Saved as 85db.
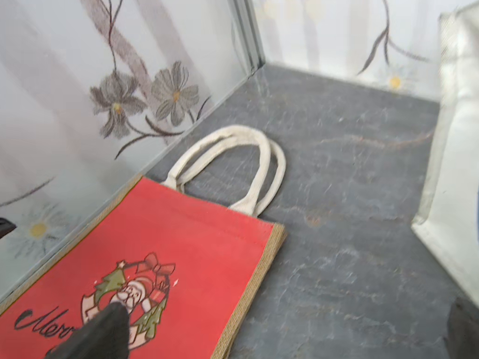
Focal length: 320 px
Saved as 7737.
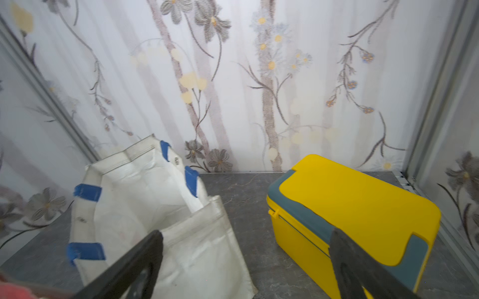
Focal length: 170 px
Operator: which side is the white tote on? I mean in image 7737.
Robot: left
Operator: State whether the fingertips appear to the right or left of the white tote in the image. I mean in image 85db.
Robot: left
